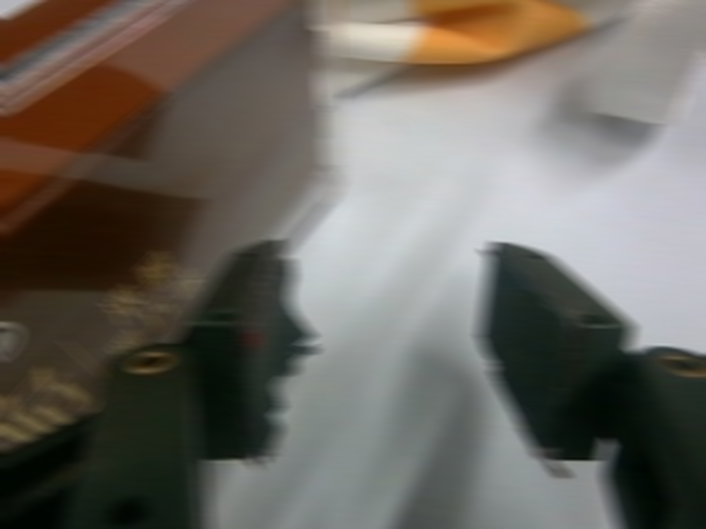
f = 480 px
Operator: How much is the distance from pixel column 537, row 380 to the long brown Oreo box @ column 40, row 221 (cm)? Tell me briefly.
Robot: 8.0 cm or so.
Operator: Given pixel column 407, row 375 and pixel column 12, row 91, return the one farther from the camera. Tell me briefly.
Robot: Pixel column 407, row 375 is the farther one.
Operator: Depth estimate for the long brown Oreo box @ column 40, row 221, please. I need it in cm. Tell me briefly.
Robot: 6.9 cm from the camera.
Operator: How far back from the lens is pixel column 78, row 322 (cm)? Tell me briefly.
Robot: Maybe 8.3 cm.
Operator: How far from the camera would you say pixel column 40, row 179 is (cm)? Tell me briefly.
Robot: I'd say 6.8 cm.
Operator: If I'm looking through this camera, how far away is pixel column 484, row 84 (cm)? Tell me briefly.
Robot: I'd say 18.2 cm.
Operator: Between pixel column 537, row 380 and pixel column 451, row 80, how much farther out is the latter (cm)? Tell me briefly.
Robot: 10.5 cm.
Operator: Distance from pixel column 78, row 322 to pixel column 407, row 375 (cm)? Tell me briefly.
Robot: Best guess: 7.2 cm.
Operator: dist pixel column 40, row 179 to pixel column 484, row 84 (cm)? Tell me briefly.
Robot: ~15.8 cm
